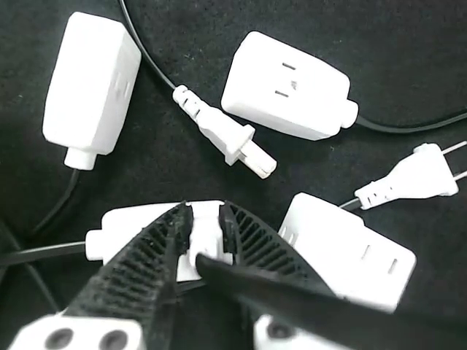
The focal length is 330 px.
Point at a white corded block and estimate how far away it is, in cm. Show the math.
Position in the image: (365, 267)
Endpoints: (282, 225), (406, 284)
Apparent size = √((406 - 282)² + (284 - 225)²) = 137 px
Real size ≈ 5.3 cm
Depth = focal length · real size / apparent size = 330 · 5.3 / 137 = 12.8 cm
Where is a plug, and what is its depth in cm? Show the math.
Position in the image: (99, 56)
Endpoints: (69, 166), (109, 19)
Apparent size = √((109 - 69)² + (166 - 19)²) = 152 px
Real size ≈ 5.6 cm
Depth = focal length · real size / apparent size = 330 · 5.6 / 152 = 12.2 cm
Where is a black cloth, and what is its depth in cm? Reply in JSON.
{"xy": [399, 49], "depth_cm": 15.6}
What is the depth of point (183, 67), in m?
0.15
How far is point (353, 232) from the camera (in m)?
0.12
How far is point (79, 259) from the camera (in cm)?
14.1
